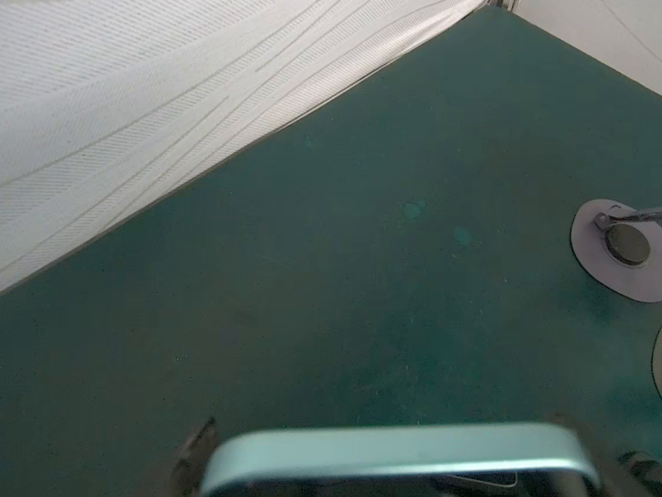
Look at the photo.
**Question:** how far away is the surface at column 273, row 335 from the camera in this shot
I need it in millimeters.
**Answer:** 266 millimeters

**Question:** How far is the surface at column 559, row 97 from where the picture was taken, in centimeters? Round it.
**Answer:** 37 centimeters

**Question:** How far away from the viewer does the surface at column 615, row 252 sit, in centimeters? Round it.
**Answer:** 28 centimeters

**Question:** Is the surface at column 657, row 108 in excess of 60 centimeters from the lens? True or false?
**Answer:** false

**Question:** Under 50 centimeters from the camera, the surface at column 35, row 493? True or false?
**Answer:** true

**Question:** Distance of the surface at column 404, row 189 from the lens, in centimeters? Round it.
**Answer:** 32 centimeters

